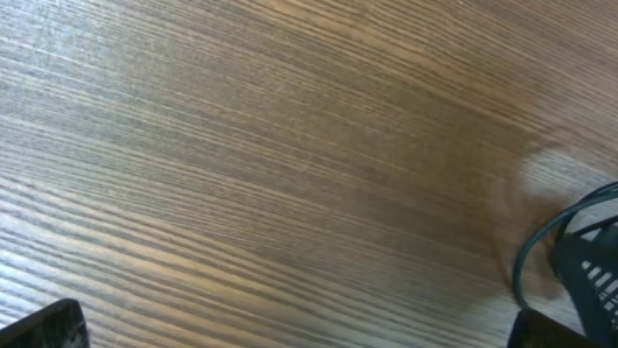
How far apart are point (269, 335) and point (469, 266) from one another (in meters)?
0.127

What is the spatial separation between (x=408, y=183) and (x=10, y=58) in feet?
0.701

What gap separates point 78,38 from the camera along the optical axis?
0.211 meters

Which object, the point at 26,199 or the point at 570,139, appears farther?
the point at 570,139

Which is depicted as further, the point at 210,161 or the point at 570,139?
the point at 570,139

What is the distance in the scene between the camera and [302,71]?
23.2cm

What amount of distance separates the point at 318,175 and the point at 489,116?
0.104 metres

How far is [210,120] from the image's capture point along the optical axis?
0.229 metres

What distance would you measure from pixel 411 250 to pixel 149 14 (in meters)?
0.191

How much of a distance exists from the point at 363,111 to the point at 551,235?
14.6cm

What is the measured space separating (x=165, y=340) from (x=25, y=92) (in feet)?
0.489

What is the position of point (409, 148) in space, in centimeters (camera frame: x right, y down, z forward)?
(5.7, -1.5, 25.0)

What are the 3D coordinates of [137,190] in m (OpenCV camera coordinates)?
(-0.089, 0.008, 0.229)

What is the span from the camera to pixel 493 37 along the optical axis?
247 mm

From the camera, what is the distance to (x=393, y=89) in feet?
0.794

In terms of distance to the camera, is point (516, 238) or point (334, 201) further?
point (516, 238)

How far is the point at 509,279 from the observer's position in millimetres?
277

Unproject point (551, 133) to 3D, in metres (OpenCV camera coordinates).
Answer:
(0.144, -0.024, 0.263)

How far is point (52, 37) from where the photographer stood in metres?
0.209

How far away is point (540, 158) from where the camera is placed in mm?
265

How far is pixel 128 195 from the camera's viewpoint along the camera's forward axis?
0.749 ft
